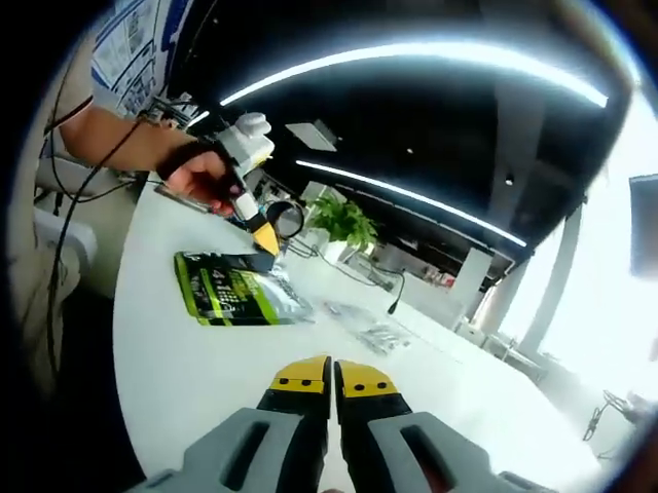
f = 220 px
<question>Where along the depth axis is the spot at pixel (511,154), counting from the camera?</question>
<answer>About 1807 millimeters.</answer>
<question>For this image, determine the depth of the green packet at (239,291).</question>
<answer>Approximately 210 millimeters.</answer>
<question>Depth to the spot at pixel (475,330), please.</question>
<answer>Its depth is about 2463 millimeters.</answer>
<question>What's the distance from my viewpoint to the spot at pixel (175,222)?</question>
<answer>The spot at pixel (175,222) sits about 301 millimeters away.</answer>
